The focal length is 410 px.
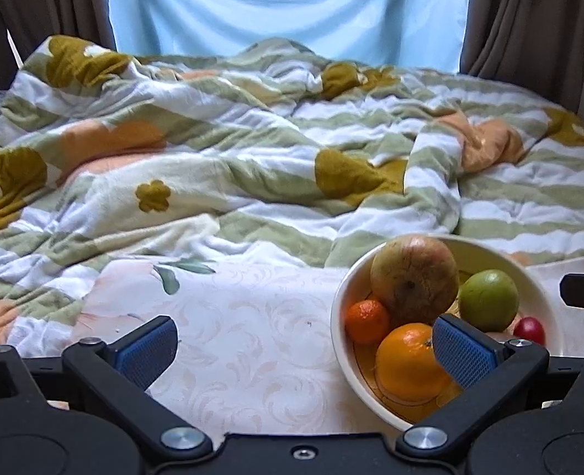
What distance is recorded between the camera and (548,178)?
0.768m

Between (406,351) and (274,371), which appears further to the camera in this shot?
(274,371)

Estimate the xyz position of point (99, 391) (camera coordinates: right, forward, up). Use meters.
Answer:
(-0.040, 0.075, -0.032)

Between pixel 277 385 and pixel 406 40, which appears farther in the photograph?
pixel 406 40

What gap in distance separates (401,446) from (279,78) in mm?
1069

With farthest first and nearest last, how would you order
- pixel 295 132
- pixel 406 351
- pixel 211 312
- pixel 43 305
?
pixel 295 132 → pixel 43 305 → pixel 211 312 → pixel 406 351

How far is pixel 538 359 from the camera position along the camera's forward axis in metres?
0.083

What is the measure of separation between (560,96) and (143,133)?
4.353ft

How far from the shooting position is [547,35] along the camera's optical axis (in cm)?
106.3

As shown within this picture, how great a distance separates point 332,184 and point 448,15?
99.8cm

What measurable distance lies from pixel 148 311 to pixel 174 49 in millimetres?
1332

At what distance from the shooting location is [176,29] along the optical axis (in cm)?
133.8

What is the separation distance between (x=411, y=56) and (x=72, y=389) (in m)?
1.533

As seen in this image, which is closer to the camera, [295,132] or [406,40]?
[295,132]

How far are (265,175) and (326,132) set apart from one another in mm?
246

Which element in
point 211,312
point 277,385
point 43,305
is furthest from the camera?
point 43,305

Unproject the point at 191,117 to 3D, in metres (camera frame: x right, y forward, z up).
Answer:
(-0.217, 0.840, 0.255)

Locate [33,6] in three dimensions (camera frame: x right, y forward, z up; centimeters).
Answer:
(-90.6, 105.6, 78.8)

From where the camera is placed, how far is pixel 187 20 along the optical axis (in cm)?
131.5

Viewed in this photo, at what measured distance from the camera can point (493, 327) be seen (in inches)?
11.53

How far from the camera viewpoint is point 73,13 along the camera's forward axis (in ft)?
3.663

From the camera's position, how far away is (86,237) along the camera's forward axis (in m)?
0.655

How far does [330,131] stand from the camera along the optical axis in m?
0.903
